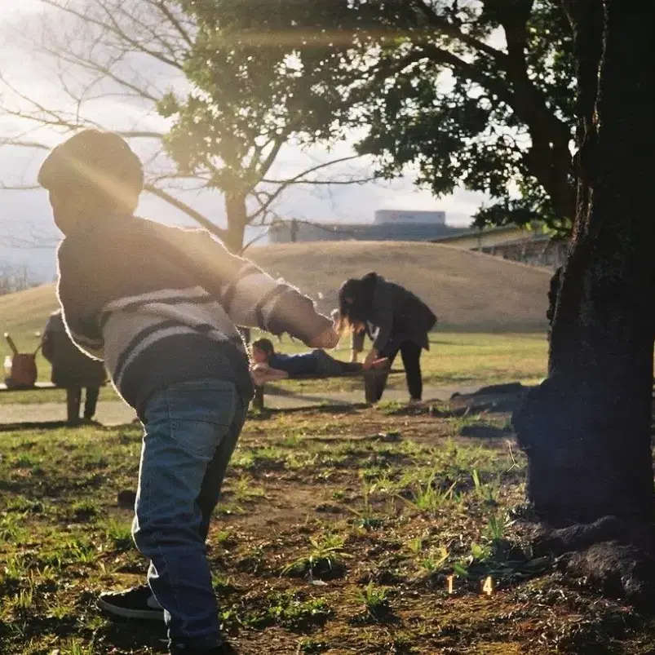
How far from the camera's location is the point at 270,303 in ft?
9.69

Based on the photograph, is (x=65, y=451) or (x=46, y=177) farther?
(x=65, y=451)

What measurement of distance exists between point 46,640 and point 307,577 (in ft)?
3.56

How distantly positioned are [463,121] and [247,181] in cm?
314

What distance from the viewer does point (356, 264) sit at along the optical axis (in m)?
50.3

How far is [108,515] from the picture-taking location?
16.1 feet

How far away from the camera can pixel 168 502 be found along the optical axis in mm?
2709

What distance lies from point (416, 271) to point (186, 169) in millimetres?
39091

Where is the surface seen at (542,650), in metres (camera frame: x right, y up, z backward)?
(0.69, -1.03, -2.80)

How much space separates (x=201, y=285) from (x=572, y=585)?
5.68 ft

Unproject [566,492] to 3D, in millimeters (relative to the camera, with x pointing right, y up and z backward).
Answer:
(1056, -728, -3893)

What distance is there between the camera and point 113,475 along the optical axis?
607cm

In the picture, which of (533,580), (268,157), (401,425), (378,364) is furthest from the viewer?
(268,157)

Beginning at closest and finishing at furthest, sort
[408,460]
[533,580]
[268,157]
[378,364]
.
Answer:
[533,580] < [408,460] < [378,364] < [268,157]

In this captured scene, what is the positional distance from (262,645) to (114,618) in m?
0.62

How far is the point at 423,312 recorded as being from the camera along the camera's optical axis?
11.0 m

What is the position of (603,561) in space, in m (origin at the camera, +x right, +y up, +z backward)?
(1.00, -0.85, -3.19)

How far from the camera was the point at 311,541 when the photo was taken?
4.11 metres

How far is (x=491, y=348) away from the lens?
2873 centimetres

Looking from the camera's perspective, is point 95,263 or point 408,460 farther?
point 408,460

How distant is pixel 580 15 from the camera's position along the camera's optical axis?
4625 mm

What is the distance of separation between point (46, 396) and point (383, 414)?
8.56 meters

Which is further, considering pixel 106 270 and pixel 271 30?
pixel 271 30
